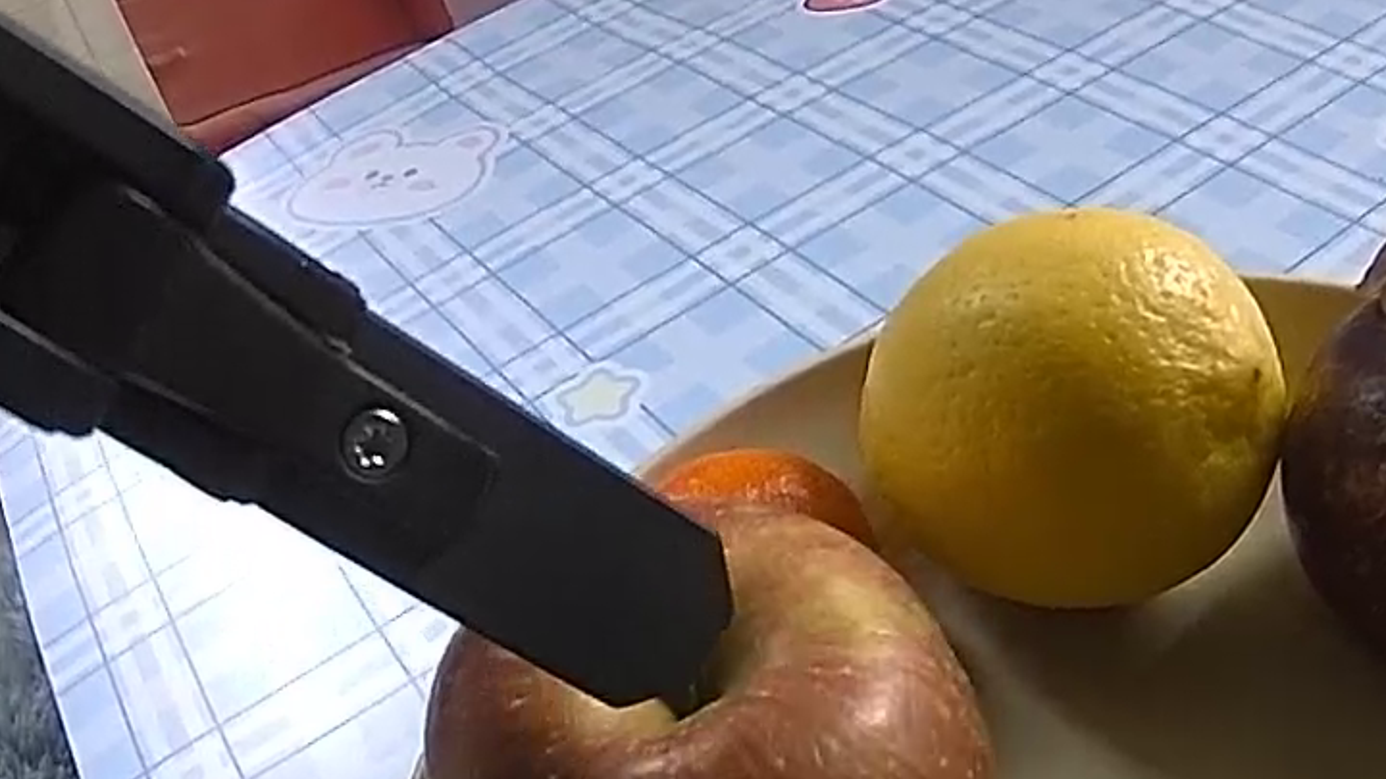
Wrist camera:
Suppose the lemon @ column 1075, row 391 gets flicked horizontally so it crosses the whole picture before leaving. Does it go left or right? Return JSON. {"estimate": "left"}
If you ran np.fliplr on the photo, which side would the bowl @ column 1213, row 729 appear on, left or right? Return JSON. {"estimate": "left"}
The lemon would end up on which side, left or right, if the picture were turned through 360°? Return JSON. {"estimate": "right"}
